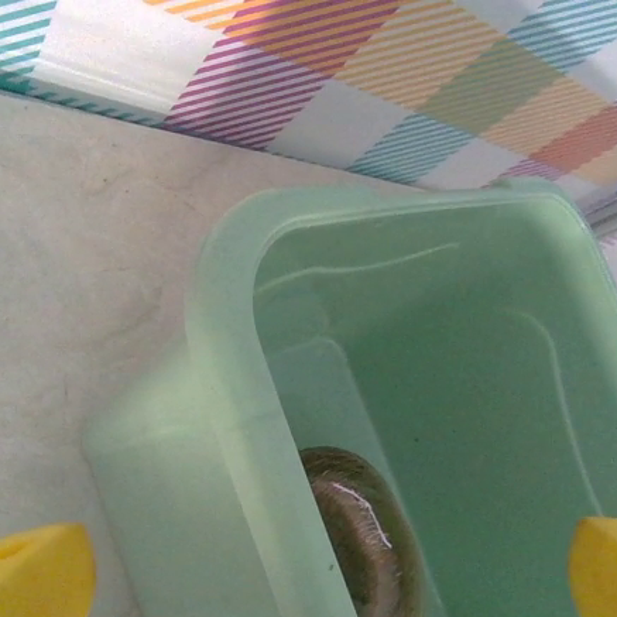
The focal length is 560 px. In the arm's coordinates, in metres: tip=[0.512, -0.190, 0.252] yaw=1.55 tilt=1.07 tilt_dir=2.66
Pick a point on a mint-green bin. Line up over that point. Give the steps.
Mint-green bin: at (438, 335)
Spot straight below the gripper: (13, 586)
Error right in the picture ≈ 0.199 m
Error up in the picture ≈ 0.152 m
Picture right, in the arm's axes = (cos(yaw), sin(yaw)) = (cos(1.55), sin(1.55)) = (0.021, 1.000)
Picture up, in the arm's axes = (-sin(yaw), cos(yaw)) = (-1.000, 0.021)
Move = error right × picture right + error up × picture up = 0.199 × (0.021, 1.000) + 0.152 × (-1.000, 0.021) = (-0.148, 0.202) m
New position = tip + move = (0.512, -0.190) + (-0.148, 0.202) = (0.364, 0.012) m
Length of the move = √((-0.148)² + 0.202²) = 0.250 m
Already lined up (within 0.02 m)? 0.250 ≥ 0.02, so no
